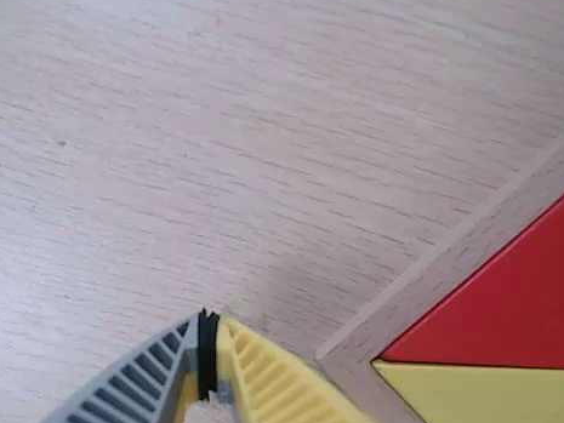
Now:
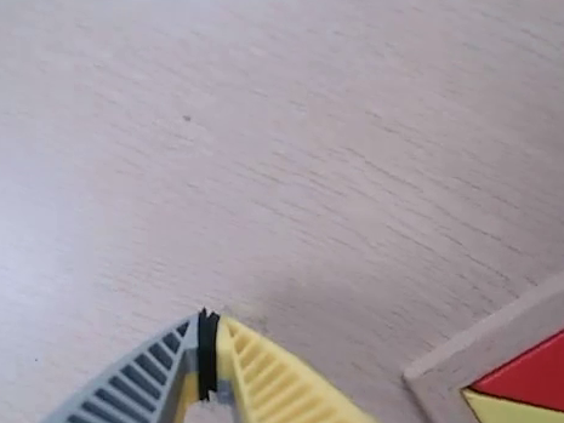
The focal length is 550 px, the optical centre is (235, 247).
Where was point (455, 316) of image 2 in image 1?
[353, 289]
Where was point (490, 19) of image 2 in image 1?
out of view
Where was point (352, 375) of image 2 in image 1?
hidden
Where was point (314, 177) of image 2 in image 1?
[187, 176]
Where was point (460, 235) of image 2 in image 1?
[341, 208]
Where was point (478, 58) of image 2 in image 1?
[325, 29]
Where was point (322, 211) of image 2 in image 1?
[200, 208]
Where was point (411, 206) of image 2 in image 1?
[288, 188]
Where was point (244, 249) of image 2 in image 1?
[131, 258]
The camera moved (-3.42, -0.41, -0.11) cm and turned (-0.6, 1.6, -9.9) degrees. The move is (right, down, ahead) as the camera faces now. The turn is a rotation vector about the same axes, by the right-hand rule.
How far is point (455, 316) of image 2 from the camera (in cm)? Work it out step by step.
In image 1: (353, 289)
Lens distortion: small
Corrected for the turn = (353, 289) rotated by (0.6, -1.6, 9.9) degrees = (329, 301)
Parallax in x = 329 - 455 = -126 px
Pixels from centre = 329 - 235 = 94 px
Depth = (focal length * move right - pixels from centre * move ahead) / parallax = (550 * (-3.42) - 94 * (-0.11)) / (-126) = (-1881 - (-10.34)) / (-126) = -1870.66 / (-126) = 14.8 cm
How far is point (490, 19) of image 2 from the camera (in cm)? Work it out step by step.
In image 1: out of view, so can't triangulate
Depth ≈ 14.2 cm
